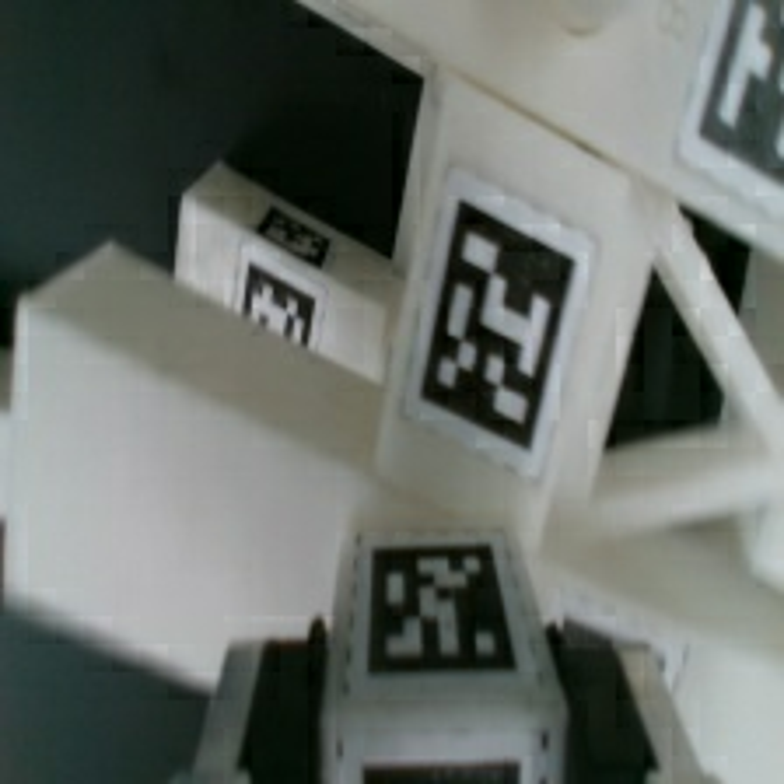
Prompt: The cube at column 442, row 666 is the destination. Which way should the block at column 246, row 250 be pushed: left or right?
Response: right

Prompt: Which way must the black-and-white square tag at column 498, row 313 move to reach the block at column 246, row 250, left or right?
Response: left

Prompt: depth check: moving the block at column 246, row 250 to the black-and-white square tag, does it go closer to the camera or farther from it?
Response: closer

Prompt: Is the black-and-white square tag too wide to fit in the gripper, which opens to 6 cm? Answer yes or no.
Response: No

